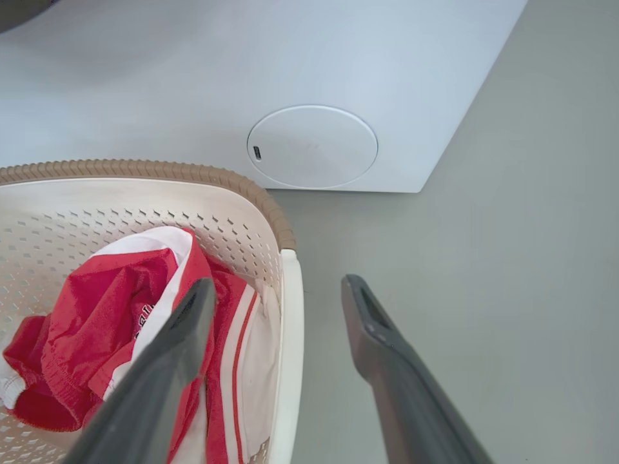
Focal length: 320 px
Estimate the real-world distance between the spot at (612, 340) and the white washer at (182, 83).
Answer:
37.2 centimetres
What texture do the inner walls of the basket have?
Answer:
Dotted with many small holes
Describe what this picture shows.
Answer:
Two dark gripper fingers are seen above a pale basket holding red and white clothing, next to a white appliance with a round panel near its bottom edge.
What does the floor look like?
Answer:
Plain, smooth grey-green
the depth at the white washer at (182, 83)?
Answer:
19.3 centimetres
